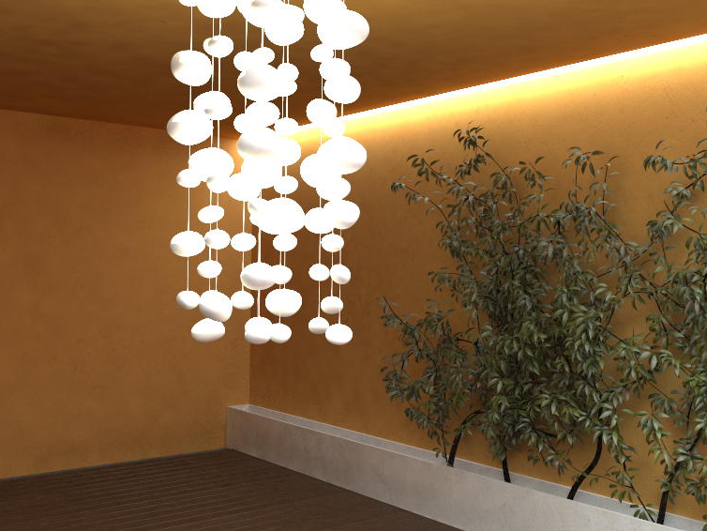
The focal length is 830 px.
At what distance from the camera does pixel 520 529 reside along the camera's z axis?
5.14 m

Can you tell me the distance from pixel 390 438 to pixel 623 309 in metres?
2.36

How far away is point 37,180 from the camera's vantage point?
22.9 ft

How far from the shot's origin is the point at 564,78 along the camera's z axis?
5236mm

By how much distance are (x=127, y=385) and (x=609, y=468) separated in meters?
4.42

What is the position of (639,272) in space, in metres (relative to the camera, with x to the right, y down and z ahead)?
(1.50, 0.04, 4.35)

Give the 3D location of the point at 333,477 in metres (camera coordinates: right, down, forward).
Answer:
(-0.16, 1.70, 6.69)

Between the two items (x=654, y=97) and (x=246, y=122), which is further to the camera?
(x=654, y=97)

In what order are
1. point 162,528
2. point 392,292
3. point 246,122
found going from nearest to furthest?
point 246,122
point 162,528
point 392,292

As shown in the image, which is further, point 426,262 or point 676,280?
point 426,262

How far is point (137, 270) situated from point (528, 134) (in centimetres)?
382

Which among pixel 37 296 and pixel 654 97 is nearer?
pixel 654 97

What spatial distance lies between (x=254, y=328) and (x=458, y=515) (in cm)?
358

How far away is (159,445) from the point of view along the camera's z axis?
25.1 ft

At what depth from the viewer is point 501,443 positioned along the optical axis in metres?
5.49

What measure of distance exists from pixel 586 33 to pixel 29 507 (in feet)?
16.0

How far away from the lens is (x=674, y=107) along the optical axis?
4632 millimetres

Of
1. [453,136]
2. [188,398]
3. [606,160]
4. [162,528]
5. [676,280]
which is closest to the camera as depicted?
[676,280]

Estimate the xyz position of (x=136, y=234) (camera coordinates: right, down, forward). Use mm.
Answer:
(-1950, -282, 7495)

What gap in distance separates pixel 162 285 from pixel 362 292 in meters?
2.00

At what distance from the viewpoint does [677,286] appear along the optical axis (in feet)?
14.3

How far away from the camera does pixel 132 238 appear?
7.47 m

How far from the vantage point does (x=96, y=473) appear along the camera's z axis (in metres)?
6.96
